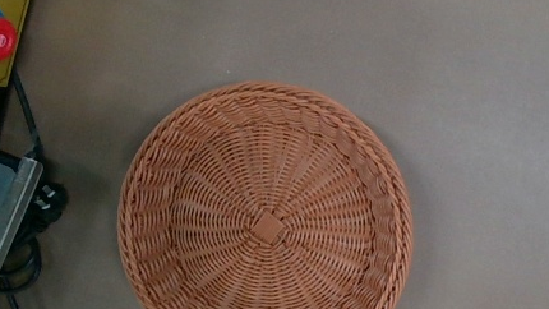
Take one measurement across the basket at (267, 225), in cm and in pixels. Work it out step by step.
Physical size ≈ 29.1 cm
Edge pixels: (119, 229), (411, 229)
Size in pixels = 411 - 119 = 292 px
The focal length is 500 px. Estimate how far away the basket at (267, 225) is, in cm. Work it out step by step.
Depth = focal length · physical size / size in pixels = 500 · 29.1 / 292 = 49.8 cm
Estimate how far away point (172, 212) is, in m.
0.533
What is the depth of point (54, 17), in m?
0.530
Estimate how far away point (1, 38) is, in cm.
46.3
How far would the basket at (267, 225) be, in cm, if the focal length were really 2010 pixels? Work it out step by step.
Depth = focal length · physical size / size in pixels = 2010 · 29.1 / 292 = 200.3 cm
